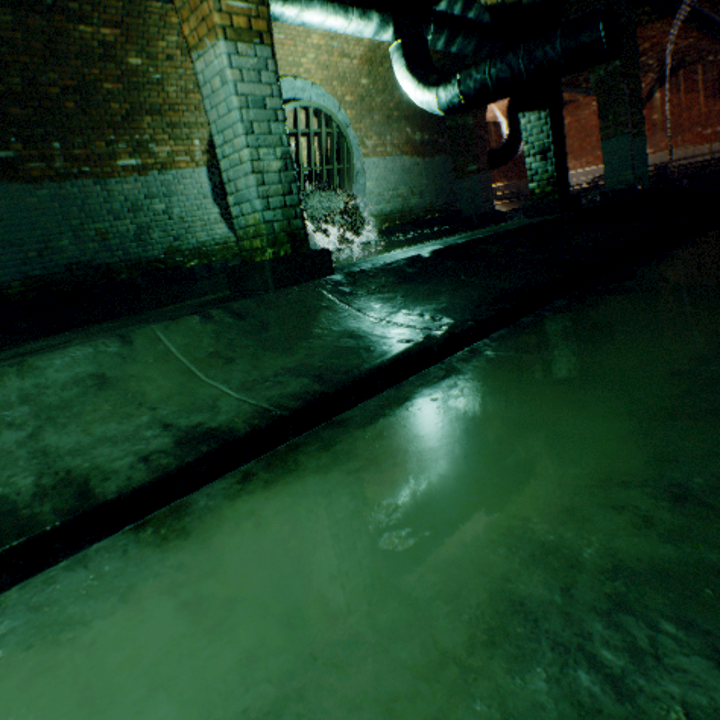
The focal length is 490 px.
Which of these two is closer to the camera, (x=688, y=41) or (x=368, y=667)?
(x=368, y=667)

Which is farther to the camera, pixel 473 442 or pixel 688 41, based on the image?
pixel 688 41

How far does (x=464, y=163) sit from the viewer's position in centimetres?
1282

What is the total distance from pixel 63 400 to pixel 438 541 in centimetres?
192

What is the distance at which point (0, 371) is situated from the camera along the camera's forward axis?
2.39 m

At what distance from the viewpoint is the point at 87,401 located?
7.62 ft

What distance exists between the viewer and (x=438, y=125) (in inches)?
491

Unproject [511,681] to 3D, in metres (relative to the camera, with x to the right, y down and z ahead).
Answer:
(0.26, 0.56, 0.92)

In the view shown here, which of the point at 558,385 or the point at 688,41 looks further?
the point at 688,41

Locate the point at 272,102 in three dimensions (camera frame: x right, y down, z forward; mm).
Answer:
(-671, -1975, 3529)

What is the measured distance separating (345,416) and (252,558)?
3.06ft

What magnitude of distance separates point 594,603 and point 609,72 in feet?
38.9

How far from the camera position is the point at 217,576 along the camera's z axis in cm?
134

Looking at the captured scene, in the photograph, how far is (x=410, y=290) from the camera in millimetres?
3838

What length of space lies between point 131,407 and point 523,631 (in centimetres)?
193

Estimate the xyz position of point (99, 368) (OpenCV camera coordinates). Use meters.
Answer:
(-1.36, 0.03, 2.54)

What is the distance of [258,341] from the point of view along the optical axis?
9.68 feet

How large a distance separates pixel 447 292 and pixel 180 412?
2340mm

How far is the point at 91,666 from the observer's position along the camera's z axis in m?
1.13

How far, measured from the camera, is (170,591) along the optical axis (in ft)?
4.33

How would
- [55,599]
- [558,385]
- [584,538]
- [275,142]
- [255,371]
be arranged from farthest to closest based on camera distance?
[275,142] → [255,371] → [558,385] → [55,599] → [584,538]

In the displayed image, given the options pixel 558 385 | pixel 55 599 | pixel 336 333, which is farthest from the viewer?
pixel 336 333

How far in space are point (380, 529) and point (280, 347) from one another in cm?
169
